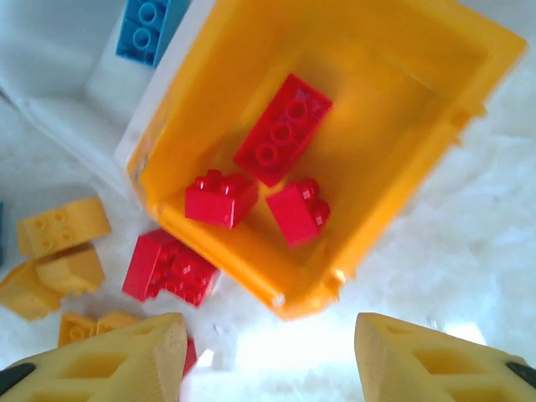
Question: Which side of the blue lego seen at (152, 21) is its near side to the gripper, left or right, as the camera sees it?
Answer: Right

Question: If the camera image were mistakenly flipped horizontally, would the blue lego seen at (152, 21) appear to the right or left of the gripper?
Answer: Right

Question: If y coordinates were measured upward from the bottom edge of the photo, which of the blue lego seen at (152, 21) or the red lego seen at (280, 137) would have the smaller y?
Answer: The red lego

